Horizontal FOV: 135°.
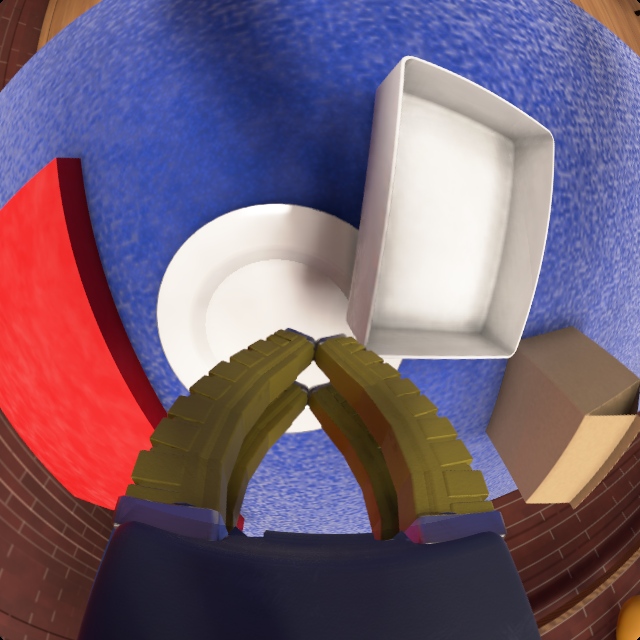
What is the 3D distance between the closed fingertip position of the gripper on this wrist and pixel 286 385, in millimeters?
33

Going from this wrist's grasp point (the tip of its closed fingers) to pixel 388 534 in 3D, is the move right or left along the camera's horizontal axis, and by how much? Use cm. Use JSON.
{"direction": "right", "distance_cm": 2.8}

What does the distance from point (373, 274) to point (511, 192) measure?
0.192 meters

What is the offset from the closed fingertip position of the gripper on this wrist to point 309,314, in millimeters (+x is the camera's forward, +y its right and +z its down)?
(122, -6, -33)

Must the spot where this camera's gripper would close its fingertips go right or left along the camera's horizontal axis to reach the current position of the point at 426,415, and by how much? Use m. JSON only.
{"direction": "right", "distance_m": 0.042}

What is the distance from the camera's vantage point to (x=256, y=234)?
0.219 meters

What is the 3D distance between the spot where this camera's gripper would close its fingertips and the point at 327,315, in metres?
0.127

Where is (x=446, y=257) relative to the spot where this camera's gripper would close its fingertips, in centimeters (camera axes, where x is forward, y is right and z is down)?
(8.4, 12.2, -8.5)

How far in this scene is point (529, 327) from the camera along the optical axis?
0.945 ft

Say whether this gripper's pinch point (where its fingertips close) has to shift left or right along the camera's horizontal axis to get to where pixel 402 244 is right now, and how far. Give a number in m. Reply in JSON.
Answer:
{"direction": "right", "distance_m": 0.075}

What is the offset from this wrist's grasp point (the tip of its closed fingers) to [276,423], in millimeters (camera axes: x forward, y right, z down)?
(-28, -15, 20)

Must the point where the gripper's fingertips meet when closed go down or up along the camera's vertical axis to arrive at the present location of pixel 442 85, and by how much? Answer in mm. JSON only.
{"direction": "up", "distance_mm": 207}

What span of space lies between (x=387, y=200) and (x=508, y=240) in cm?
16.4

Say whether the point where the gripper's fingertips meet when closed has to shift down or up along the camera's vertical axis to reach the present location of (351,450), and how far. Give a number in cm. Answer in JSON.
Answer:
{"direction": "down", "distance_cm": 3.0}

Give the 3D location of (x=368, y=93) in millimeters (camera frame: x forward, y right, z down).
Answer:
(181, 43, -202)

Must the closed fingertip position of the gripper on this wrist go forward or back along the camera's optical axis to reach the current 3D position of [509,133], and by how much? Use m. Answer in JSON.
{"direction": "forward", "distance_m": 0.030}

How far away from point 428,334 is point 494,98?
21.8 cm

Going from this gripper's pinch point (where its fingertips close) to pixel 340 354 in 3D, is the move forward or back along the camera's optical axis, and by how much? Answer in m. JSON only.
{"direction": "back", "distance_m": 0.024}

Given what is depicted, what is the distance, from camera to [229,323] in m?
0.267

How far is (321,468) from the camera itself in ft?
1.261
